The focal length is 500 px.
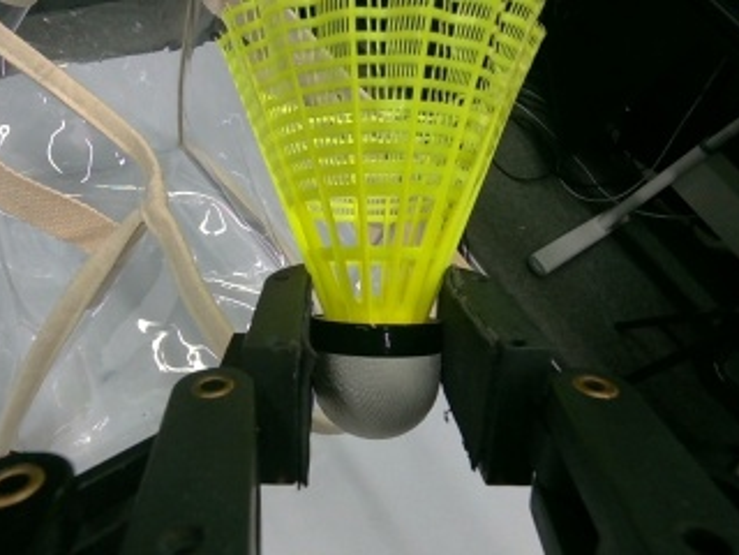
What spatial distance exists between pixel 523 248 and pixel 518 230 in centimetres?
6.4

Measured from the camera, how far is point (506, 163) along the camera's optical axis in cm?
164.4

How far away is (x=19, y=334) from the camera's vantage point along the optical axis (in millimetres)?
299

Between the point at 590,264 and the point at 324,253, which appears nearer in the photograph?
the point at 324,253

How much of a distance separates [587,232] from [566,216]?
0.081 m

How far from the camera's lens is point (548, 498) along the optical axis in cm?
7.1

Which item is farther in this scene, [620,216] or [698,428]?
[620,216]

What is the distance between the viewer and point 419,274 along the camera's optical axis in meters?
0.092

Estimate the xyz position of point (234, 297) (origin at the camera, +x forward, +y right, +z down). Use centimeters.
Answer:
(36.9, -10.1, 1.5)

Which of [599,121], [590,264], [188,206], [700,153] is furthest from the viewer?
[599,121]

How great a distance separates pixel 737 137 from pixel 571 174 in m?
0.481

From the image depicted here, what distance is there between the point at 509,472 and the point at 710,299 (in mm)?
1915

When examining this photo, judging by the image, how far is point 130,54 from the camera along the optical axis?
44.3 centimetres

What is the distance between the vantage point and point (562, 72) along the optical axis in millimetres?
1733

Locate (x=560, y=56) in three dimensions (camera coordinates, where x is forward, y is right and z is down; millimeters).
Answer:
(1709, 631, -735)

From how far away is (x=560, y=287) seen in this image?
1.452 meters

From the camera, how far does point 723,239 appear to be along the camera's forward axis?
1.406 m

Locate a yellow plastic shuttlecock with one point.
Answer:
[377, 149]
